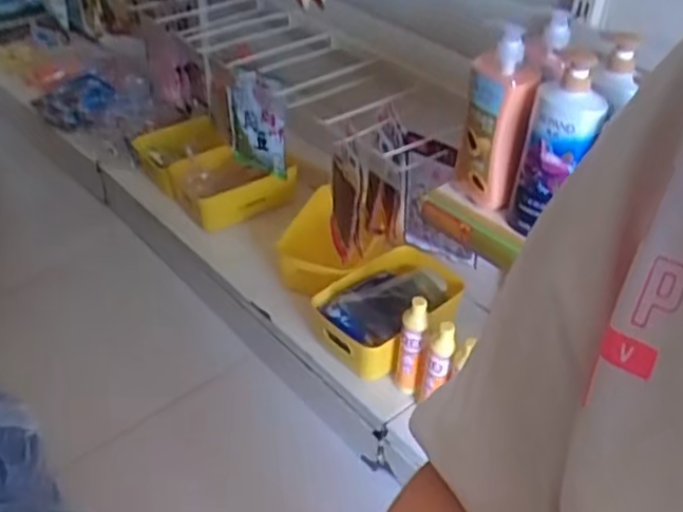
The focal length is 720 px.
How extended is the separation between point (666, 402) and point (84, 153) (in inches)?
95.66

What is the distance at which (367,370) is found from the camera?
4.941ft

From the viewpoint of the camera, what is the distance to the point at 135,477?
1.479 m

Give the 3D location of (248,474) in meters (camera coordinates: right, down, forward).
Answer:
(-0.196, 0.461, 1.525)

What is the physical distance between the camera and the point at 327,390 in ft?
4.782

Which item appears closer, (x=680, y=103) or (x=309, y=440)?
(x=680, y=103)

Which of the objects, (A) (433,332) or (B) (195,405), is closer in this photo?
(A) (433,332)

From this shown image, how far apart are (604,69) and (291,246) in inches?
36.44

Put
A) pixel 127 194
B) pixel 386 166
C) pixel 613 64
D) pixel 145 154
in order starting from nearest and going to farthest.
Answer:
pixel 613 64 < pixel 386 166 < pixel 127 194 < pixel 145 154

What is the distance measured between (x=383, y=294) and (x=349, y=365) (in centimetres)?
17.9

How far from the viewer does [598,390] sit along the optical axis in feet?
0.786

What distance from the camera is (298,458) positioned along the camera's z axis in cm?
154.8

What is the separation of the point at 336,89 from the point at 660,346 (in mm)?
1486

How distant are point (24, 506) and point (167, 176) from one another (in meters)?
1.264

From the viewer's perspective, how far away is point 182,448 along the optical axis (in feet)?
4.960

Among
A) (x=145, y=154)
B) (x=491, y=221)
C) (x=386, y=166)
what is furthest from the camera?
(x=145, y=154)

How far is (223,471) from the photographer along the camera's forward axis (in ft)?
4.943

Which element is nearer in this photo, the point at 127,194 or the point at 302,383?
the point at 302,383

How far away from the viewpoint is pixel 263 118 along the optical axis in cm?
165.7

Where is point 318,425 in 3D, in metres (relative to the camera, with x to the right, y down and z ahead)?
(-0.050, 0.364, 1.548)

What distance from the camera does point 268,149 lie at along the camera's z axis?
1779 mm

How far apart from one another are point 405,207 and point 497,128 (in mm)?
447

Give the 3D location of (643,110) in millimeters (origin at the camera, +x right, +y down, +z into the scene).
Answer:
(101, -49, 242)
